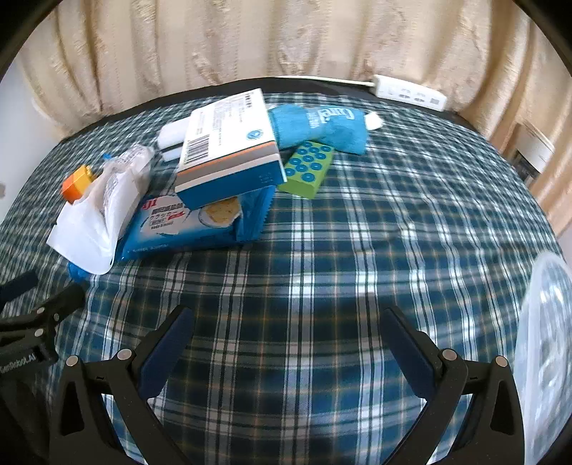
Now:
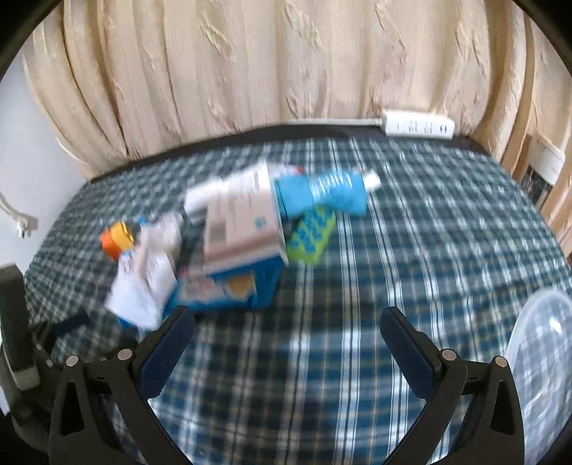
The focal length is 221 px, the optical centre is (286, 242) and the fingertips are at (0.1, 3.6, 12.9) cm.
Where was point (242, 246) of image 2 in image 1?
[229, 158]
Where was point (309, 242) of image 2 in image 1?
[306, 171]
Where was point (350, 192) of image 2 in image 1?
[351, 125]
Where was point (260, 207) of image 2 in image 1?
[253, 121]
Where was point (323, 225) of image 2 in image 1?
[320, 156]
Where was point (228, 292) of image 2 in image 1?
[206, 220]
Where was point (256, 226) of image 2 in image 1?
[248, 137]
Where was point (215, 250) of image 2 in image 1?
[192, 165]
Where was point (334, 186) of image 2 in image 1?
[335, 116]
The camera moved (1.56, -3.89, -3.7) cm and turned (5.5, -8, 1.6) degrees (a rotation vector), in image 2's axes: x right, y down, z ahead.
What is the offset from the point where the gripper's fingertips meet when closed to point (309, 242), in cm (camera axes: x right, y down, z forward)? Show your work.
Match in image 1: (306, 171)
Lens distortion: small
Corrected for the turn = (306, 171) rotated by (-5.5, 8, -1.6) degrees = (335, 192)
Parallax in y = 192 - 242 = -50 px
Pixels from centre = 192 - 242 = -50 px
Depth = (focal length · move down - pixels from centre · move ahead) / parallax = (221 · (-3.89) - (-50) · (-3.7)) / (-50) = (-859.69 - 185) / (-50) = -1044.69 / (-50) = 20.9 cm
Right of the camera = (x - centre x) · depth / focal length = (309 - 286) · 20.9 / 221 = 2.2 cm
Down from the camera = (y - centre y) · depth / focal length = (242 - 242) · 20.9 / 221 = 0.0 cm
Offset = (right, down, depth) - fingertips = (2.2, 0.0, 20.9) - (0.1, 3.6, 12.9) = (2.1, -3.6, 8.0) cm
Between the fingers? no
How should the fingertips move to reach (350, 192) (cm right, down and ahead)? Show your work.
Match in image 1: (351, 125)
Lens distortion: too large to triangulate
Depth ≈ 20.7 cm
Right of the camera ≈ 6.3 cm
Down from the camera ≈ -4.9 cm
Offset = (right, down, depth) - fingertips = (6.3, -4.9, 20.7) - (0.1, 3.6, 12.9) = (6.2, -8.5, 7.8) cm
Between the fingers? no
